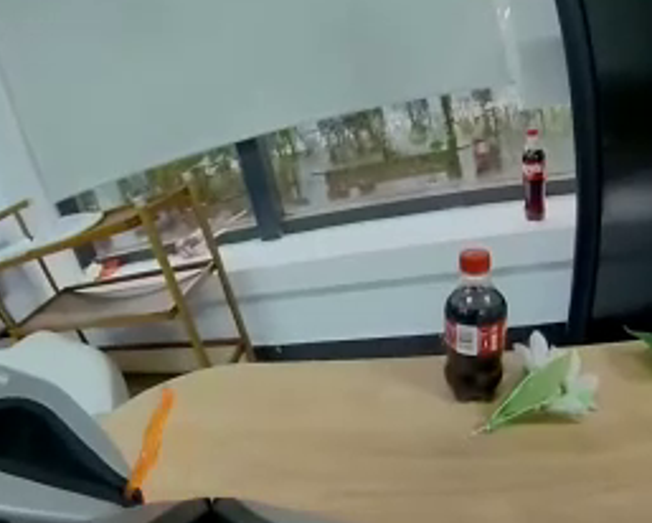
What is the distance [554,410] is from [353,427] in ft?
0.658

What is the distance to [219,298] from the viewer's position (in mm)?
1161

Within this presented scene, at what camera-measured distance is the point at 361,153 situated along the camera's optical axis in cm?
130.0

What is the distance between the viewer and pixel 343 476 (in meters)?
0.336

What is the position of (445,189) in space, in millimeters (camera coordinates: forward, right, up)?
(1295, 393, 237)

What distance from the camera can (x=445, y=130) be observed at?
1.245 meters

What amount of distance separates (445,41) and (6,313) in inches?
59.02

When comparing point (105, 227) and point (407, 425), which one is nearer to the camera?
point (407, 425)

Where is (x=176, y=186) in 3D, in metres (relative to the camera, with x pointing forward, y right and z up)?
(0.889, -0.358, 0.192)

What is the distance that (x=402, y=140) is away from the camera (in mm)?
1272

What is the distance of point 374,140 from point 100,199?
1.116 meters

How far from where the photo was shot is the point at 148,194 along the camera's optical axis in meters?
1.398

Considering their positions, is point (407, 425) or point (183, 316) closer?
point (407, 425)

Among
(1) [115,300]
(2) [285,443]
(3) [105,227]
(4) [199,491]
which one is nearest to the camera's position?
(4) [199,491]

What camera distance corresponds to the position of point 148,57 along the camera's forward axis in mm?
1084

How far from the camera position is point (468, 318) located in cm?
36.7

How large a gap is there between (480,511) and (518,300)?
0.893 meters

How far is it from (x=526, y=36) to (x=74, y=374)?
4.706ft

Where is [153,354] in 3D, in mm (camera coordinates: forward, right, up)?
(1175, -576, -311)

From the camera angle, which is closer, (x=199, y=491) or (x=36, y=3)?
(x=199, y=491)

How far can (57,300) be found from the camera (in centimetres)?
104.9

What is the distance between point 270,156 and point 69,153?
0.766 m

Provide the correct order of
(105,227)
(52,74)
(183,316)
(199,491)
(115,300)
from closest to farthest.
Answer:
(199,491) < (105,227) < (183,316) < (115,300) < (52,74)
